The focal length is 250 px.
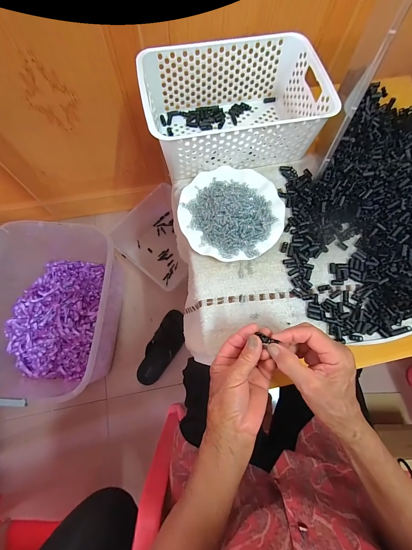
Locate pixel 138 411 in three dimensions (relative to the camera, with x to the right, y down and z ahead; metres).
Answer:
(-0.218, 0.439, 0.799)

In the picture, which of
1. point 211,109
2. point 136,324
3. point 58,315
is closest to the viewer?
point 211,109

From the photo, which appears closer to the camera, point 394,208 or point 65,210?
point 394,208

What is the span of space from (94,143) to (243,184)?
49.1 cm

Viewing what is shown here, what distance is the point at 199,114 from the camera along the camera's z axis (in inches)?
20.57

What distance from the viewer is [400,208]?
41.0 centimetres

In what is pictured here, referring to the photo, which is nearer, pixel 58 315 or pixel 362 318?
pixel 362 318

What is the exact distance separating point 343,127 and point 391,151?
183 mm

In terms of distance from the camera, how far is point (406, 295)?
0.396m

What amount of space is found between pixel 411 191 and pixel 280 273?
24.9 centimetres

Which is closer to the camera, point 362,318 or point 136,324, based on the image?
point 362,318

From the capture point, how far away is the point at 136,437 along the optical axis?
775 millimetres

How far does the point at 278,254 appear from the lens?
1.437 ft

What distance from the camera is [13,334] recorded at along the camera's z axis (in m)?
0.752

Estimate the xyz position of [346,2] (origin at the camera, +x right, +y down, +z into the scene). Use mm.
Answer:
(281, -542, 496)

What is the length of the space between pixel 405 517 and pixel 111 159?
0.932m

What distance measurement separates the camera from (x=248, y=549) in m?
0.246

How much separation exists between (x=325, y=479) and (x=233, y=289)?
0.309 metres

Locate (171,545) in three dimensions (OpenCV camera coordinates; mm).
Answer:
(-39, 303, 279)

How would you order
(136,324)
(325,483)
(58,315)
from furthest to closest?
(136,324), (58,315), (325,483)

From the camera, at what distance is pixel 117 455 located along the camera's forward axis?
0.761m

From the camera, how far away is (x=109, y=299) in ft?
2.738

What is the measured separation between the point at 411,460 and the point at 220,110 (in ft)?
3.055
